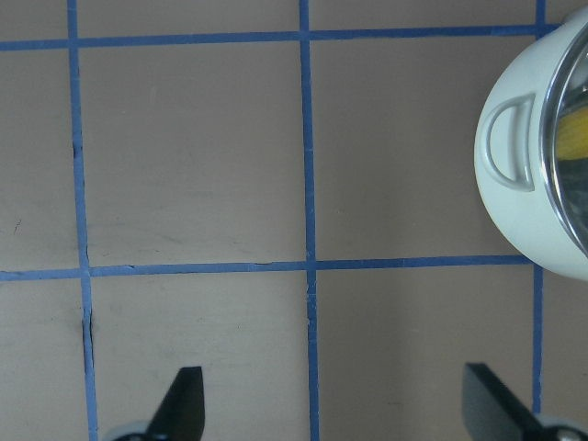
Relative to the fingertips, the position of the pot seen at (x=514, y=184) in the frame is higher.
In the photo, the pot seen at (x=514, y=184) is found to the right of the gripper.
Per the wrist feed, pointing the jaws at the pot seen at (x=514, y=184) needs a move up.
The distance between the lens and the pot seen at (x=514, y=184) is 32.3 cm.
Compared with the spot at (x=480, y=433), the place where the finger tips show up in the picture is higher.
